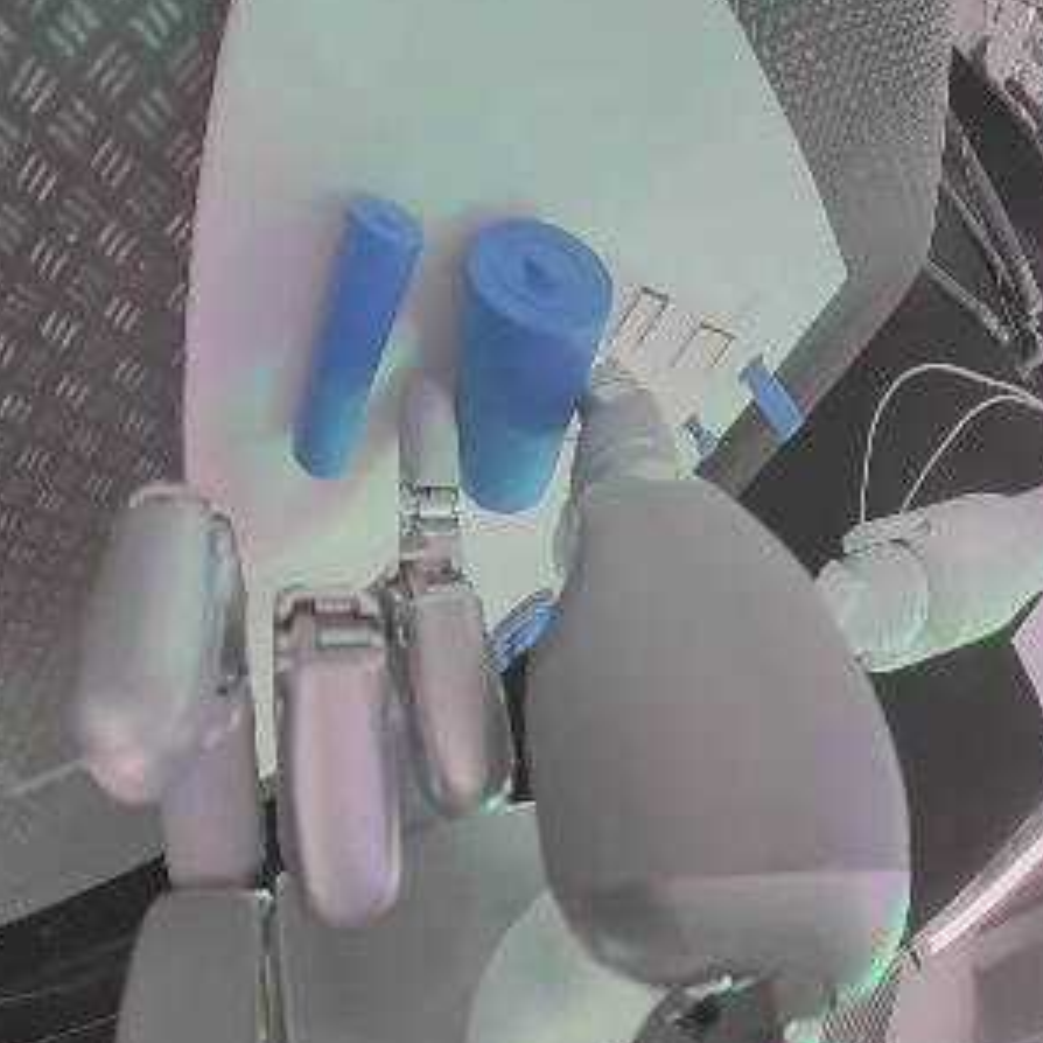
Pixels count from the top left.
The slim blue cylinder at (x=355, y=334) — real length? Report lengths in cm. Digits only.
4.9

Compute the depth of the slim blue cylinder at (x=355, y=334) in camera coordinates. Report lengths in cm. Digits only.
8.0

